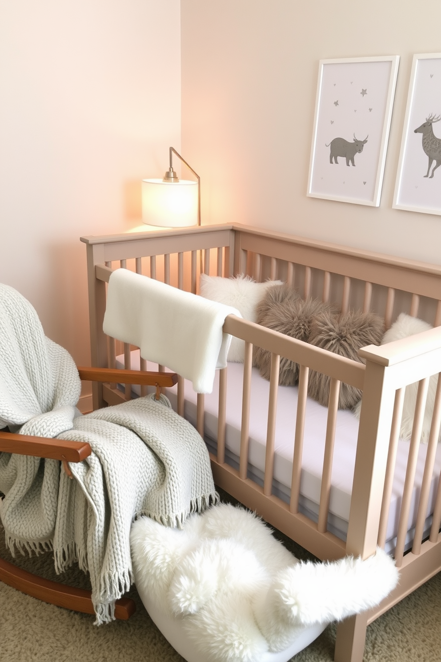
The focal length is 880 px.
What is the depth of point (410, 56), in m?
3.189
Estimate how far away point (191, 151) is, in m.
4.222
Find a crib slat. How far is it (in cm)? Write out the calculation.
Position in the image: (411, 470)
Endpoints: (397, 567), (426, 377)
Size in pixels = sqrt((426 - 397)**2 + (567 - 377)**2) = 192 px
True size ~ 58.9 cm
Depth = focal length * true size / size in pixels = 880 * 58.9 / 192 = 270.0 cm
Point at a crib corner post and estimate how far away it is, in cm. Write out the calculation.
Position in the image: (371, 457)
Endpoints: (362, 556), (375, 347)
Size in pixels = sqrt((375 - 362)**2 + (556 - 347)**2) = 209 px
True size ~ 61.2 cm
Depth = focal length * true size / size in pixels = 880 * 61.2 / 209 = 257.7 cm
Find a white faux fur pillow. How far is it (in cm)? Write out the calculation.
Position in the image: (236, 298)
Endpoints: (230, 278), (242, 362)
Size in pixels = sqrt((242 - 230)**2 + (362 - 278)**2) = 85 px
True size ~ 35.8 cm
Depth = focal length * true size / size in pixels = 880 * 35.8 / 85 = 370.6 cm
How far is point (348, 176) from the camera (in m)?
3.484
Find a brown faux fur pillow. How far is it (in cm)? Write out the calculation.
Position in the image: (286, 322)
Endpoints: (279, 383), (295, 289)
Size in pixels = sqrt((295 - 279)**2 + (383 - 289)**2) = 95 px
True size ~ 37.7 cm
Depth = focal length * true size / size in pixels = 880 * 37.7 / 95 = 349.2 cm
